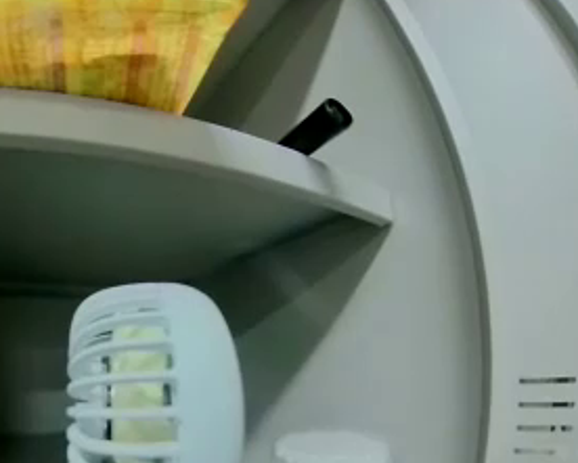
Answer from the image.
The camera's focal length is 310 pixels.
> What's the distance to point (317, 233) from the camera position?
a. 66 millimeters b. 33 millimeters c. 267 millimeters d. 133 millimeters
c.
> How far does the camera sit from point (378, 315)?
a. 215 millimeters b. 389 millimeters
a.
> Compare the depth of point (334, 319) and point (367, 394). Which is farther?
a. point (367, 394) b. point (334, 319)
b.
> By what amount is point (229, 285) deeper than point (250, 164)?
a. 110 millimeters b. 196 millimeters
b.
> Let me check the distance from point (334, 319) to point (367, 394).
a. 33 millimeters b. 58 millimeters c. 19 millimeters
b.
